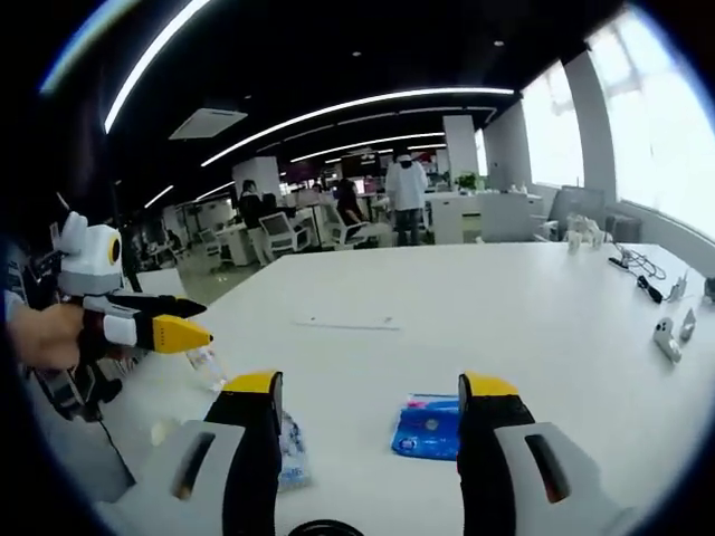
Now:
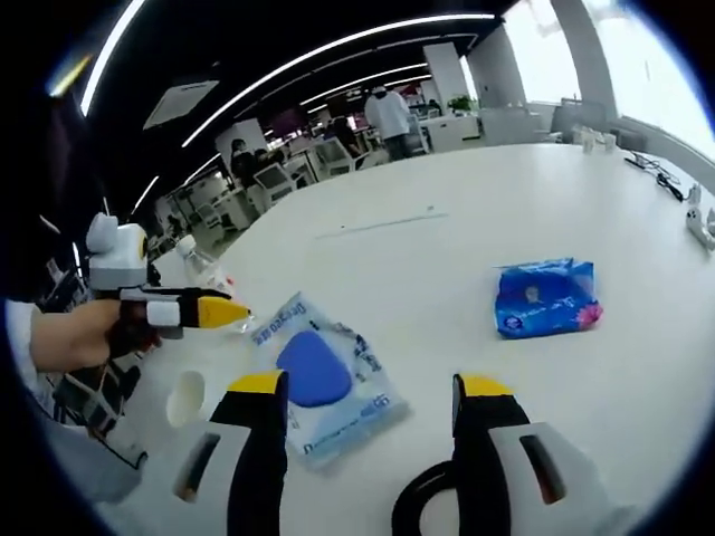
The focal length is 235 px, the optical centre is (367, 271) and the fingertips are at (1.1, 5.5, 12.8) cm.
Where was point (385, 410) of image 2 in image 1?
[297, 478]
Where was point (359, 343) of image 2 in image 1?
[294, 429]
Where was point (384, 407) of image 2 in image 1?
[297, 476]
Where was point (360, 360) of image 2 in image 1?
[291, 441]
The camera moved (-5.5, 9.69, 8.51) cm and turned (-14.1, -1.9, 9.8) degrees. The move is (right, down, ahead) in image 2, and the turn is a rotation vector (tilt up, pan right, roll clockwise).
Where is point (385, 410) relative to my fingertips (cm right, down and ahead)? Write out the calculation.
Match in image 1: (297, 478)
Lens distortion: too large to triangulate
Estimated depth: about 17.3 cm
Right of the camera: about 1.5 cm
Down from the camera: about 11.7 cm
Offset = (right, down, depth) - fingertips = (1.5, 11.7, 17.3) - (1.1, 5.5, 12.8) = (0.4, 6.2, 4.5) cm
Between the fingers? no
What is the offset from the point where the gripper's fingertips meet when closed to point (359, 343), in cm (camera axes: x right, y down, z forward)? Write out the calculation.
Match in image 1: (294, 429)
Lens distortion: too large to triangulate
Estimated depth: about 24.7 cm
Right of the camera: about -1.0 cm
Down from the camera: about 7.8 cm
Offset = (right, down, depth) - fingertips = (-1.0, 7.8, 24.7) - (1.1, 5.5, 12.8) = (-2.1, 2.3, 11.9) cm
Between the fingers? no
